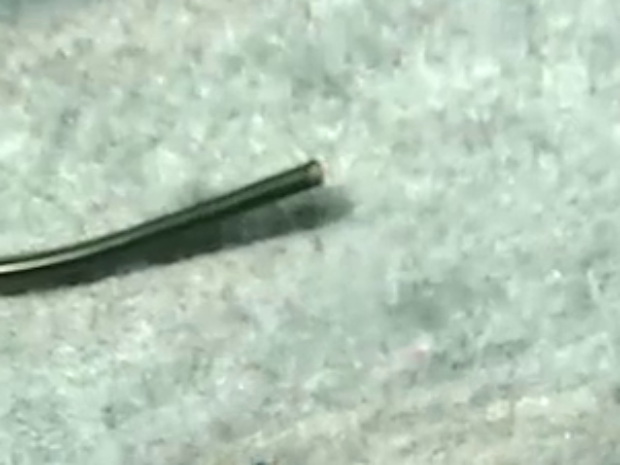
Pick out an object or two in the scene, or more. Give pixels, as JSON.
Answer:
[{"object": "black cable", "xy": [87, 249]}]

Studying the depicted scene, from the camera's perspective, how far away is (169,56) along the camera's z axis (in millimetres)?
139

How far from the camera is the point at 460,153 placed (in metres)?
0.13

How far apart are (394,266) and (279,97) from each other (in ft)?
0.10

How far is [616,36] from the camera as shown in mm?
130

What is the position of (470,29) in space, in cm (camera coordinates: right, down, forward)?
(2.3, -2.8, 13.3)

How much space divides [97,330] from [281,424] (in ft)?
0.10

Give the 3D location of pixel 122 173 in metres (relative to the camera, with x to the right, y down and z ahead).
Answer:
(-0.028, -0.008, 0.140)

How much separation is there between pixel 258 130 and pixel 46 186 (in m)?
0.03

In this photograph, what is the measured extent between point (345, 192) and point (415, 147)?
12 millimetres

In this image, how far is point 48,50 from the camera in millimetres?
142

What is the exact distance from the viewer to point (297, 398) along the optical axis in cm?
13.5

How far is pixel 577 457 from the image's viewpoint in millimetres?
129

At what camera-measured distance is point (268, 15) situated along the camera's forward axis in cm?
13.7

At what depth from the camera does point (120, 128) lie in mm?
140
